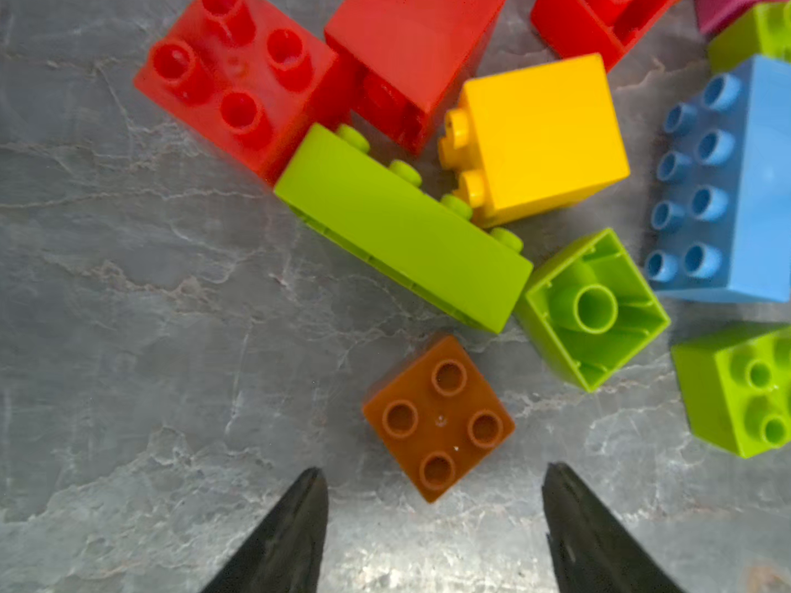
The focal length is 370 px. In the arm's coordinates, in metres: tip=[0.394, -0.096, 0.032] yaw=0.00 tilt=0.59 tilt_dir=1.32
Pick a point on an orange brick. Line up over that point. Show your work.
Orange brick: pixel (438, 418)
Where the gripper would land: (430, 487)
Gap right in the picture: about 0.003 m
Gap up in the picture: about 0.017 m
Picture right, in the arm's axes = (cos(yaw), sin(yaw)) = (cos(0.00), sin(0.00)) = (1.000, 0.000)
Picture up, in the arm's axes = (-sin(yaw), cos(yaw)) = (0.000, 1.000)
Move = gap right * picture right + gap up * picture up = 0.003 * (1.000, 0.000) + 0.017 * (0.000, 1.000) = (0.003, 0.017) m
New position = tip + move = (0.394, -0.096) + (0.003, 0.017) = (0.397, -0.079) m
Distance to move = sqrt(0.003^2 + 0.017^2) = 0.017 m
Lined up before the move (within 0.02 m)? 0.017 < 0.02, so yes
